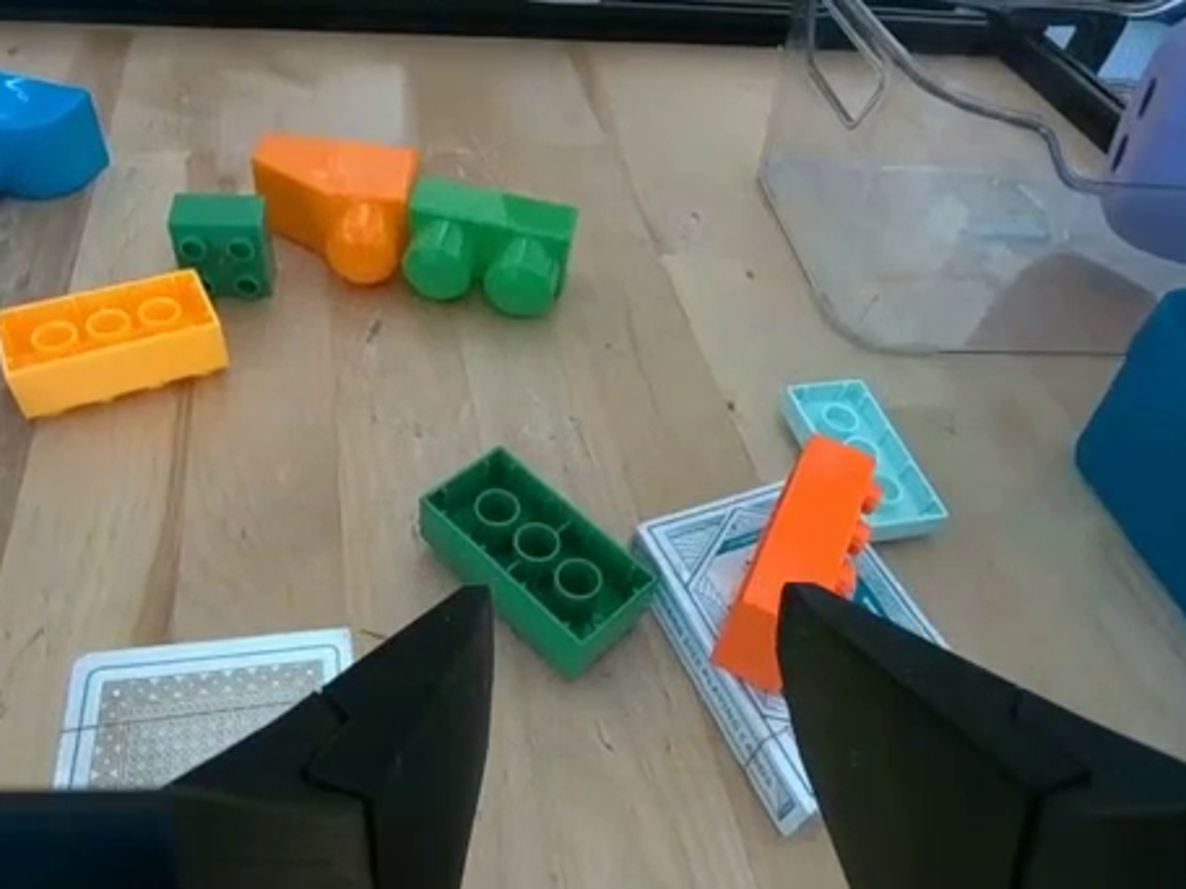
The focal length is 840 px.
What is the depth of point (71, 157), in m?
0.336
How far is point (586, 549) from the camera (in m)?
0.240
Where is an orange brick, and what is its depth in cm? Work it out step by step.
Location: (94, 347)
Edges: (96, 288), (122, 394)
Span in the image = √((122 - 96)² + (394 - 288)²) = 109 px
Real span ≈ 3.6 cm
Depth = focal length × real span / span in the image = 840 × 3.6 / 109 = 27.7 cm
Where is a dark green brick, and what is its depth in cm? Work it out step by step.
Location: (217, 222)
Edges: (222, 196), (222, 297)
Span in the image = 297 - 196 = 101 px
Real span ≈ 3.6 cm
Depth = focal length × real span / span in the image = 840 × 3.6 / 101 = 29.9 cm
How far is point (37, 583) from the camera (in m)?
0.231
